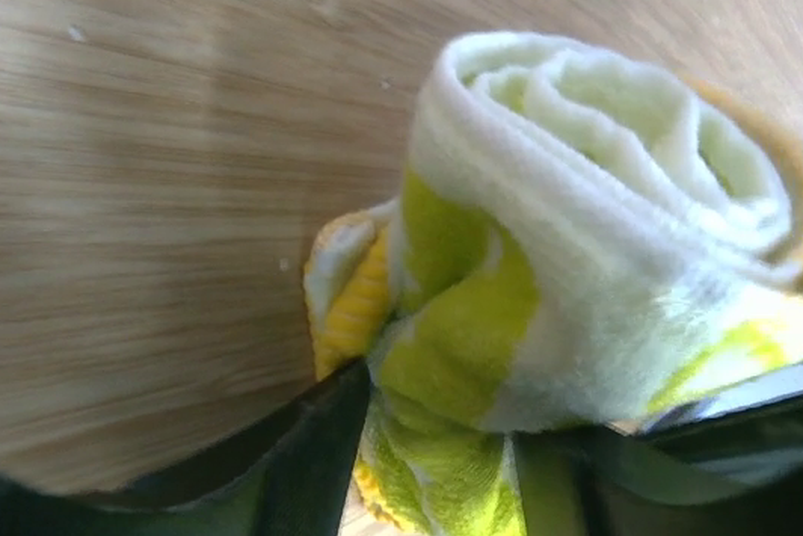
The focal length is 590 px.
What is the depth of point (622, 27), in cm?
19.9
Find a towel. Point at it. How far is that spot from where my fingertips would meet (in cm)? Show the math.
Where the fingertips would meet: at (430, 373), depth ≈ 14.9 cm
Towel: at (609, 245), depth ≈ 7.3 cm
Ahead = object depth - fingertip depth = 7.3 - 14.9 = -7.6 cm
Right of the fingertips ≈ 2.4 cm
Down from the fingertips ≈ -2.5 cm
Distance = √(ahead² + right² + down²) = √((-7.6)² + 2.4² + (-2.5)²) = 8.4 cm
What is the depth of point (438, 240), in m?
0.092
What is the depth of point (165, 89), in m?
0.089
